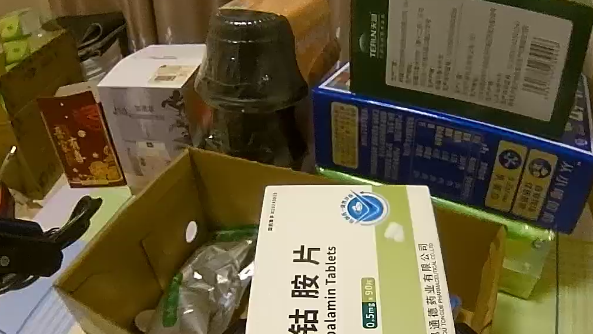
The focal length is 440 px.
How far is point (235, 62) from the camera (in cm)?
38.9
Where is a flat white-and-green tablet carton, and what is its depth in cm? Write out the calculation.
Location: (353, 318)
Opposite edges: (247, 318), (452, 318)
Size in the image = 452 − 247 = 205 px
Real size ≈ 6.2 cm
Depth = focal length × real size / size in the image = 440 × 6.2 / 205 = 13.3 cm
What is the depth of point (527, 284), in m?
0.444
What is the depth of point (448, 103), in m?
0.373
